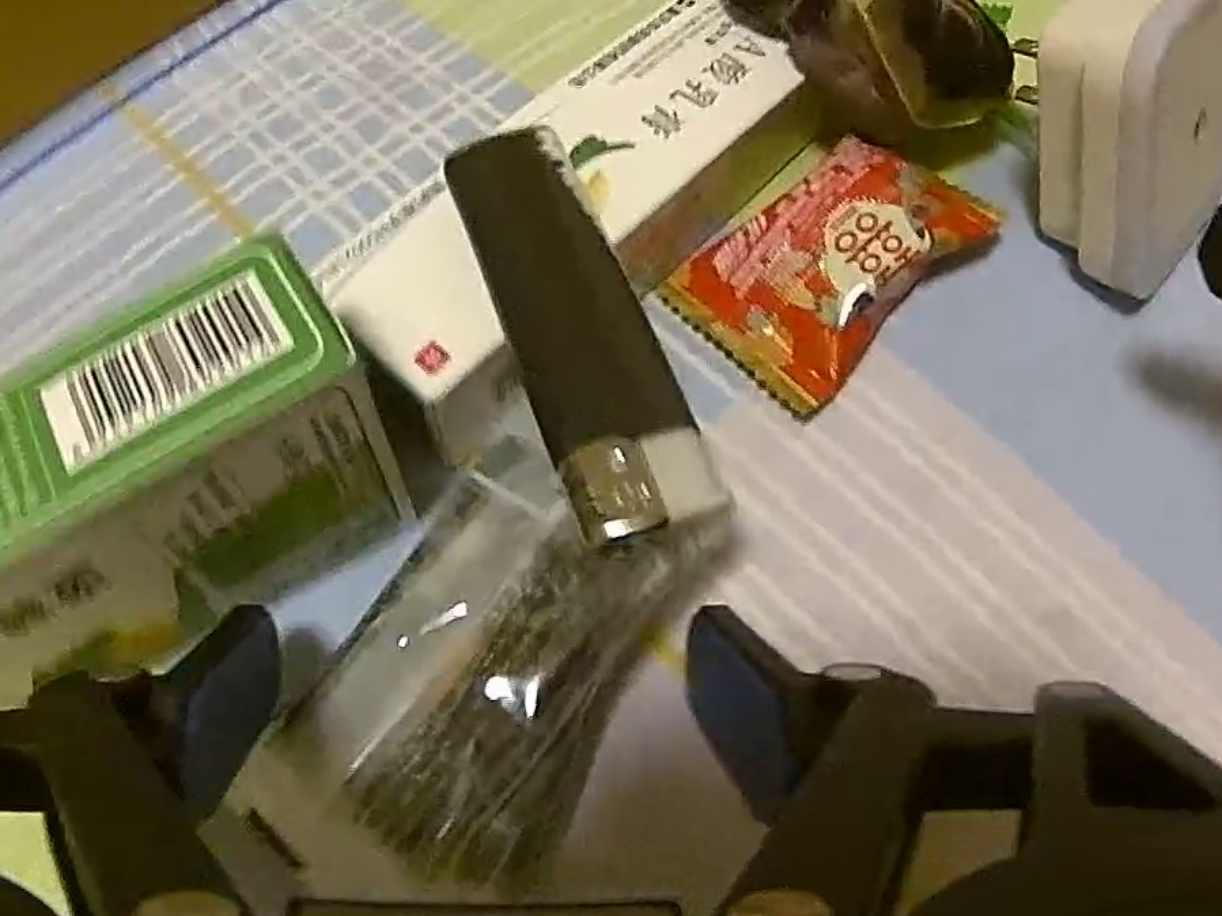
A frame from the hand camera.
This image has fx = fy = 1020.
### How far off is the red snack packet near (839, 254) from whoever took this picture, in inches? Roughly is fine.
7 inches, roughly.

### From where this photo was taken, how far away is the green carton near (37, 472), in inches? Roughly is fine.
5 inches from the camera.

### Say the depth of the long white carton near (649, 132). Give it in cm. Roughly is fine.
Roughly 20 centimetres.

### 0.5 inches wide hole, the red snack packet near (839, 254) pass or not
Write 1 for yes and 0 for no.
0

